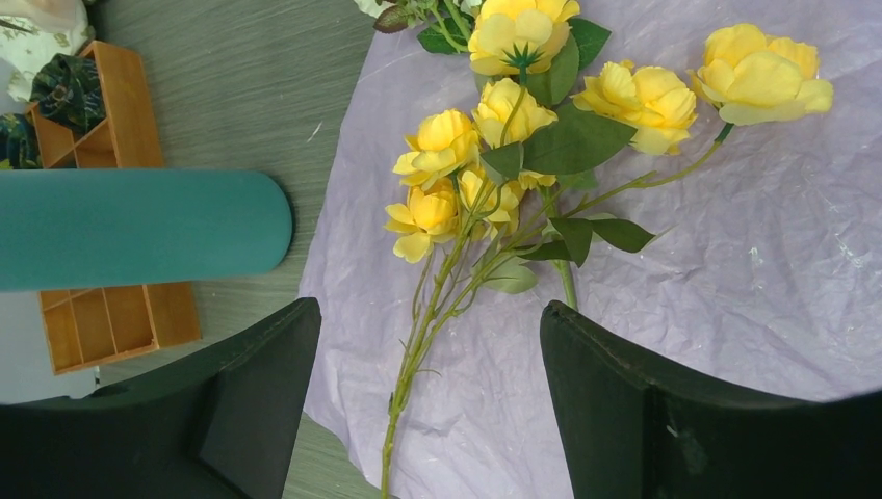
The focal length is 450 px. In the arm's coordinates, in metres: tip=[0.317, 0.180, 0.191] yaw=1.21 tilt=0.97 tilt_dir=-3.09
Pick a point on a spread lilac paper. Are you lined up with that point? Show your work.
Spread lilac paper: at (770, 260)
Going straight down, the gripper lands at: (559, 278)
Gap right in the image ≈ 0.113 m
Gap up in the image ≈ 0.013 m
Image right, in the arm's axes = (cos(yaw), sin(yaw)) = (cos(1.21), sin(1.21)) = (0.353, 0.936)
Image up, in the arm's axes = (-sin(yaw), cos(yaw)) = (-0.936, 0.353)
Move = gap right × image right + gap up × image up = 0.113 × (0.353, 0.936) + 0.013 × (-0.936, 0.353) = (0.028, 0.110) m
Target = tip + move = (0.317, 0.180) + (0.028, 0.110) = (0.345, 0.290) m
Length of the move = √(0.028² + 0.110²) = 0.114 m
Lined up (within 0.02 m)? 0.114 ≥ 0.02, so no
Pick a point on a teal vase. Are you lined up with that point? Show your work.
Teal vase: at (147, 229)
Going straight down, the gripper lands at: (559, 278)
Gap right in the image ≈ -0.251 m
Gap up in the image ≈ 0.034 m
Image right, in the arm's axes = (cos(yaw), sin(yaw)) = (cos(1.21), sin(1.21)) = (0.353, 0.936)
Image up, in the arm's axes = (-sin(yaw), cos(yaw)) = (-0.936, 0.353)
Move = gap right × image right + gap up × image up = -0.251 × (0.353, 0.936) + 0.034 × (-0.936, 0.353) = (-0.120, -0.223) m
Target = tip + move = (0.317, 0.180) + (-0.120, -0.223) = (0.197, -0.043) m
Length of the move = √((-0.120)² + (-0.223)²) = 0.253 m
Lined up (within 0.02 m)? 0.253 ≥ 0.02, so no
